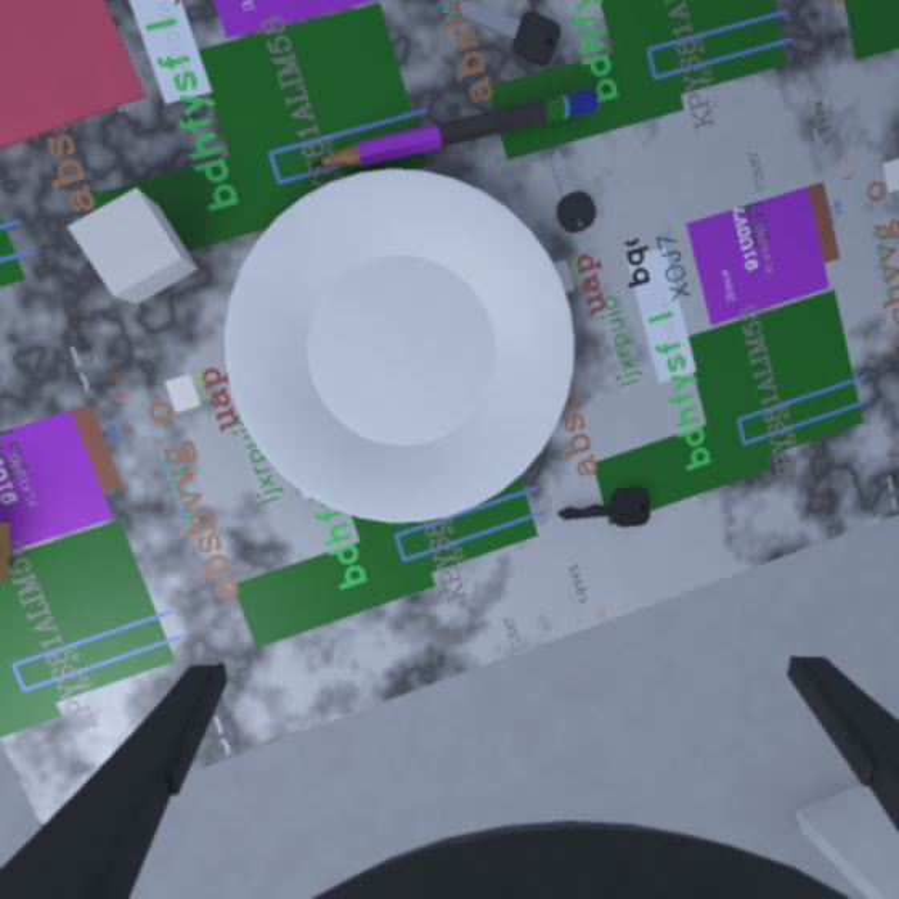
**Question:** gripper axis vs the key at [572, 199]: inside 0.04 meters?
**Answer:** nope

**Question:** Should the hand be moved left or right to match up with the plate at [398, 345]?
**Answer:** left

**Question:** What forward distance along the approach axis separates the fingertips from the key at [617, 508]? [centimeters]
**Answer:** 21.9 centimeters

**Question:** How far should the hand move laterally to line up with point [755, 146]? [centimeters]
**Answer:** right: 14.8 centimeters

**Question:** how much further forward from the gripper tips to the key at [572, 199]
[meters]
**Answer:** 0.256 meters

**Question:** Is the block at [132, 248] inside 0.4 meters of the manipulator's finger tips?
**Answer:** yep

